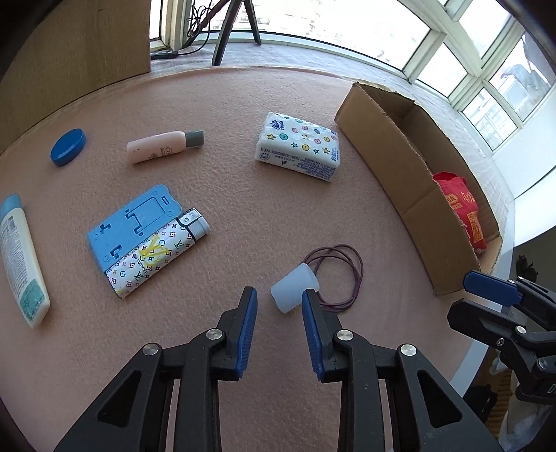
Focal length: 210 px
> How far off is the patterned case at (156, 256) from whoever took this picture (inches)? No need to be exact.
5 inches
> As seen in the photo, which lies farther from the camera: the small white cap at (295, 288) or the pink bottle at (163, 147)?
The pink bottle
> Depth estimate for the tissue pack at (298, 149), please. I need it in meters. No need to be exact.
0.17 meters
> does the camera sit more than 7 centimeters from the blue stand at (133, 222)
Yes
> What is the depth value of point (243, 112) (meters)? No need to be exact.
0.22 meters
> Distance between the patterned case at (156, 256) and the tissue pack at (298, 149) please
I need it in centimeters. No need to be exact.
14 centimeters
